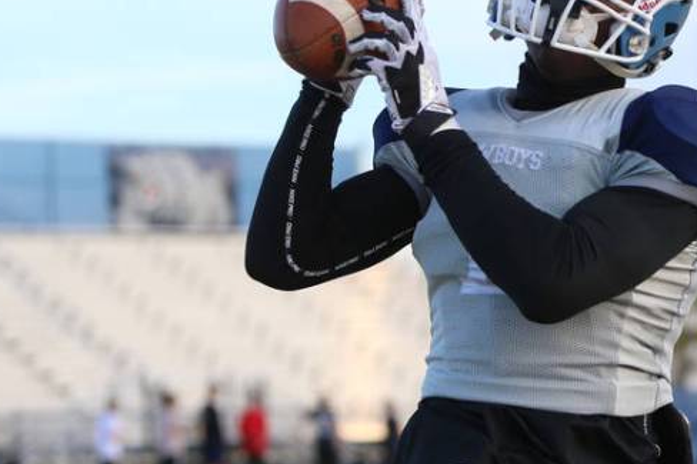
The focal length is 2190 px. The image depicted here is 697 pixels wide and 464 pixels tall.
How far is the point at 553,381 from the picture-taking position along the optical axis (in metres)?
3.51

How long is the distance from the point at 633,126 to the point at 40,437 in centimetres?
2828

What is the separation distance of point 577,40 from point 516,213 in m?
0.45

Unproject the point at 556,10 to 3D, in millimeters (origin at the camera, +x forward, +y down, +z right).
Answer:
(3698, -374, 351)

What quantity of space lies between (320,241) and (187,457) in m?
28.6

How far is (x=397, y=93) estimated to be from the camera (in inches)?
139

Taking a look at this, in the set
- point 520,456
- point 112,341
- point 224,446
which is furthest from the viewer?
point 112,341

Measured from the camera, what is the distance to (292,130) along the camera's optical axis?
3.91 meters

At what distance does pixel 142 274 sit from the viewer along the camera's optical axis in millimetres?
43114

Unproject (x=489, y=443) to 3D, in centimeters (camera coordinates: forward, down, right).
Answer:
(348, 34, 22)

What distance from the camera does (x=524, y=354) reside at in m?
3.52

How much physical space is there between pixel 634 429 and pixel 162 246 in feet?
135

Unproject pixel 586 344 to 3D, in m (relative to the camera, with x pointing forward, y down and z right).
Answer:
(3.52, 0.18, 0.38)

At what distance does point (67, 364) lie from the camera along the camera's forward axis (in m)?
38.6

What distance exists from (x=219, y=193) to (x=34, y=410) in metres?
12.1

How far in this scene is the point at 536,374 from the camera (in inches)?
138

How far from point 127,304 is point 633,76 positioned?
3835cm

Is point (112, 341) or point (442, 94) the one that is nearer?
point (442, 94)

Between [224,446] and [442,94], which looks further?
[224,446]

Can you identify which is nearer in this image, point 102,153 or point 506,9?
point 506,9

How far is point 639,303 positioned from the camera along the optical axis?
358 centimetres

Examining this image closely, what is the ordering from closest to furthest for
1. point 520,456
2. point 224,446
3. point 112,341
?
1. point 520,456
2. point 224,446
3. point 112,341

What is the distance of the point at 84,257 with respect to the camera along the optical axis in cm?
4310
